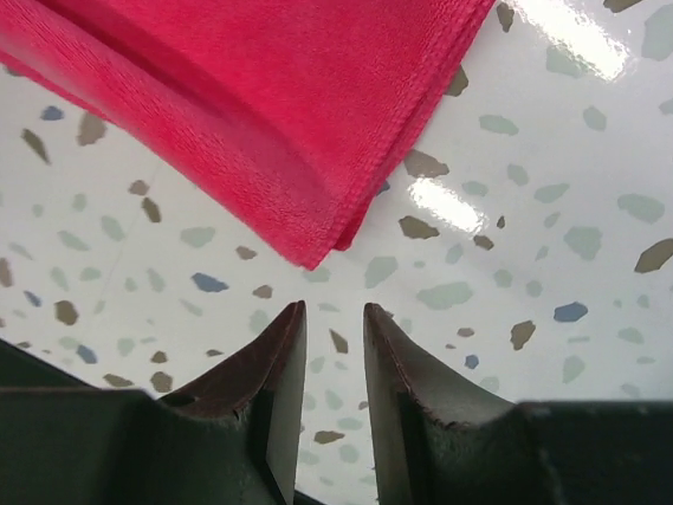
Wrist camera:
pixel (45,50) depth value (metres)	0.17
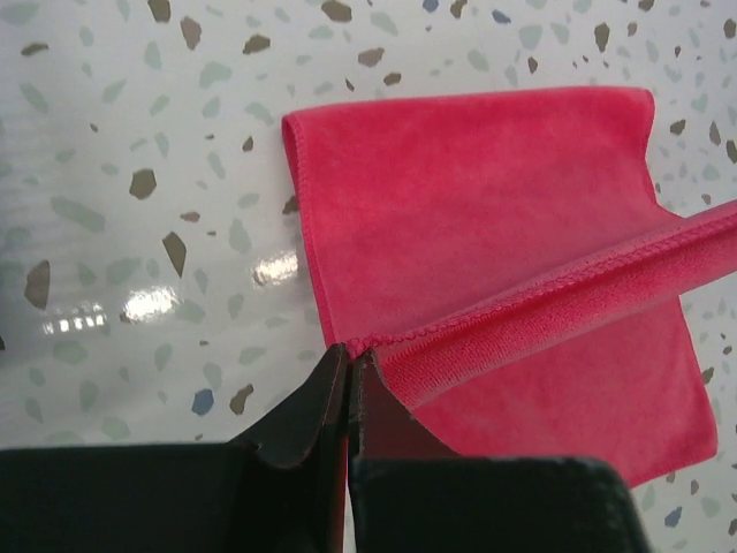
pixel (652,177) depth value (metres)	0.36
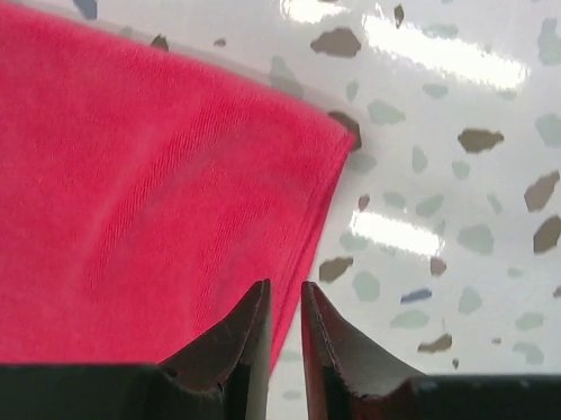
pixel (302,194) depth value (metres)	0.21
